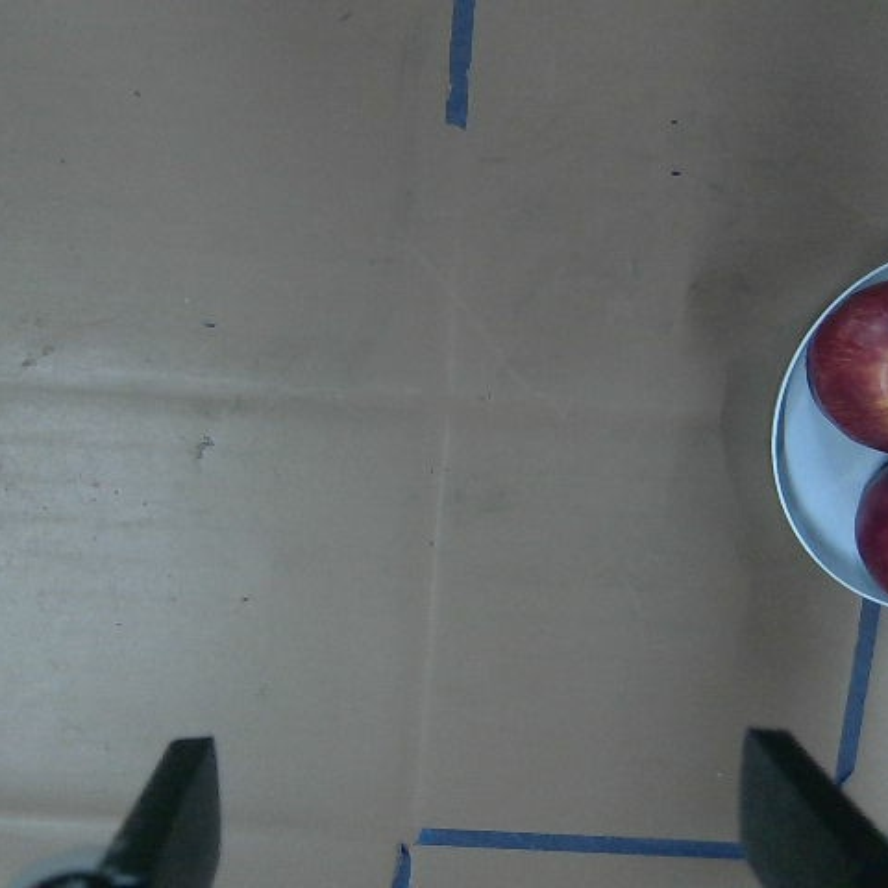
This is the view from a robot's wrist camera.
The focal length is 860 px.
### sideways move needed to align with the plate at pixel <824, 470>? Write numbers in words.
right by eight inches

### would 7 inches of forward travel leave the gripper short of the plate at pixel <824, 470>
yes

